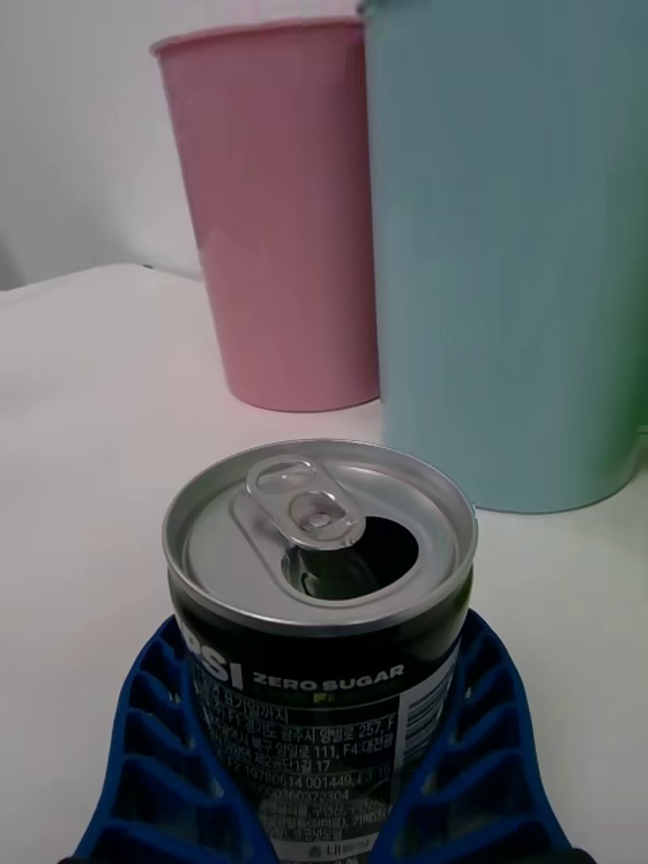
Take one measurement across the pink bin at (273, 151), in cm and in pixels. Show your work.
Physical size ~ 21.4 cm
Edges: (255, 27), (296, 411)
Size in pixels = sqrt((296 - 255)**2 + (411 - 27)**2) = 386 px
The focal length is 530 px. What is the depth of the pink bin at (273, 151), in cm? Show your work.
Depth = focal length * physical size / size in pixels = 530 * 21.4 / 386 = 29.4 cm
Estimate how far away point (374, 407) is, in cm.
37.3
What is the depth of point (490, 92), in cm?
17.6
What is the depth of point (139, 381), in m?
0.440
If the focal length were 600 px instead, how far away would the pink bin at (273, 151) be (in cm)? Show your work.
Depth = focal length * physical size / size in pixels = 600 * 21.4 / 386 = 33.3 cm
